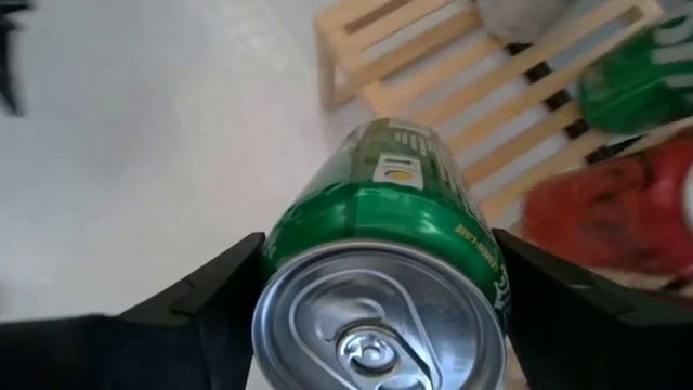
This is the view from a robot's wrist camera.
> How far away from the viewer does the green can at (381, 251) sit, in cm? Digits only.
7.2
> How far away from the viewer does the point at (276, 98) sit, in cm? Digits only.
44.4
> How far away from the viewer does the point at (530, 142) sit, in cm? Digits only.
27.0
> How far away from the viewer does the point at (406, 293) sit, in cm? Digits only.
7.5
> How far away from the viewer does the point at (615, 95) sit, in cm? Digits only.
25.2
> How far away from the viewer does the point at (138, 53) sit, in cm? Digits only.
44.7
